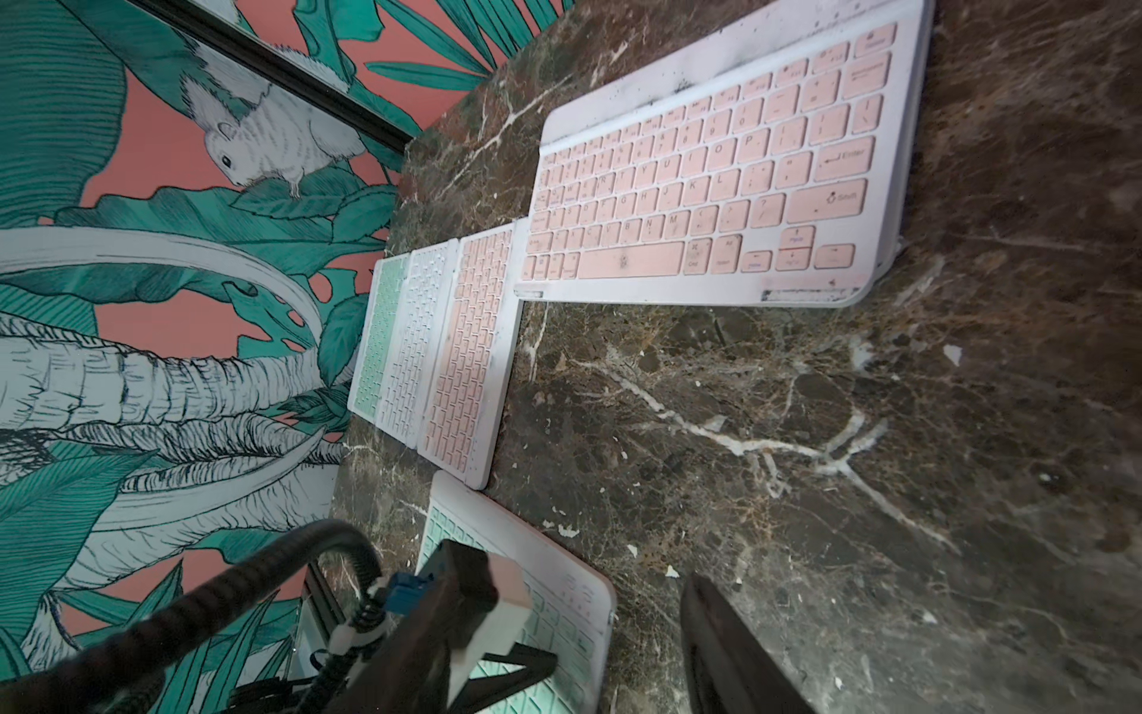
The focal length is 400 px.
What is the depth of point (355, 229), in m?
0.720
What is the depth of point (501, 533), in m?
0.340
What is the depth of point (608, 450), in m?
0.275
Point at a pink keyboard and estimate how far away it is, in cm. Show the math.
Pixel: (727, 184)
Endpoints: (716, 78), (716, 303)
Apparent span = 303 - 78 = 225 px
Physical span ≈ 12.0 cm
Depth = focal length * physical span / apparent span = 400 * 12.0 / 225 = 21.3 cm
